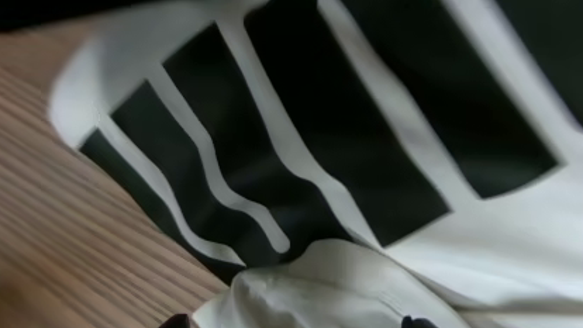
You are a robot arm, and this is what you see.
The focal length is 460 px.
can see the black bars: Yep
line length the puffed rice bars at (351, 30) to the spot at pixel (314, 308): No puffed rice bars in this image
